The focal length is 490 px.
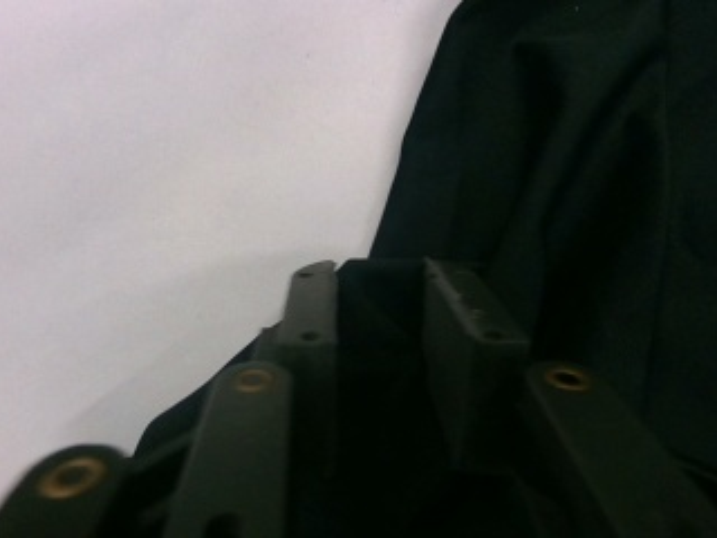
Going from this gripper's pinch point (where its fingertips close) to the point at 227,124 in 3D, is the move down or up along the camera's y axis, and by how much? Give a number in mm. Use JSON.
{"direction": "up", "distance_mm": 45}

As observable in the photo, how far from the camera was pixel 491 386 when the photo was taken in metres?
0.076

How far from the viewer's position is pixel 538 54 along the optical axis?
0.387 feet

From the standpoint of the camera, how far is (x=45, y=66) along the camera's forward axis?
12.4 centimetres

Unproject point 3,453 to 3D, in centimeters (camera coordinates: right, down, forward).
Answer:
(-8.2, 4.3, 10.8)

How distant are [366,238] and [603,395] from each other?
0.058 metres

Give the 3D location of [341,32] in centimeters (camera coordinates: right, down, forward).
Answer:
(-0.5, -6.3, 12.9)

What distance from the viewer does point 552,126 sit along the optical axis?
11.6cm

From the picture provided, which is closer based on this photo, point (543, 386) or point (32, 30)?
point (543, 386)

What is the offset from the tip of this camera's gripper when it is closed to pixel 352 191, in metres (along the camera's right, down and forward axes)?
(-0.007, -0.027, 0.009)

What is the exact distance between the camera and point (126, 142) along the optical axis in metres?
0.122

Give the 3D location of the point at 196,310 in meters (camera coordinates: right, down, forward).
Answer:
(-0.039, 0.010, 0.116)

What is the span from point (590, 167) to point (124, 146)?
0.114m

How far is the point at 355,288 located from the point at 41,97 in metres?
0.096

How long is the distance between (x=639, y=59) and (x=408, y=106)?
57 mm

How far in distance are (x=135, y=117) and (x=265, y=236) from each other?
0.046 metres

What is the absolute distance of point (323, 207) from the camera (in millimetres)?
122

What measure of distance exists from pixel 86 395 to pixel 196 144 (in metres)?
0.067

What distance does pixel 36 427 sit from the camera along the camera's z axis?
0.359ft

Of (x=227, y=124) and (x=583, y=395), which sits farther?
(x=227, y=124)

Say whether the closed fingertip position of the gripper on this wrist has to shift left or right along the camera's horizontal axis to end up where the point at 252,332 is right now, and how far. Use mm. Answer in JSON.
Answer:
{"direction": "left", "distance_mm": 31}

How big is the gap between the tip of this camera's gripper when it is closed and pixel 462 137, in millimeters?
43

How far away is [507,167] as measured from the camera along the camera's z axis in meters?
0.115

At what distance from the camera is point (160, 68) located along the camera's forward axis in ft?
0.411
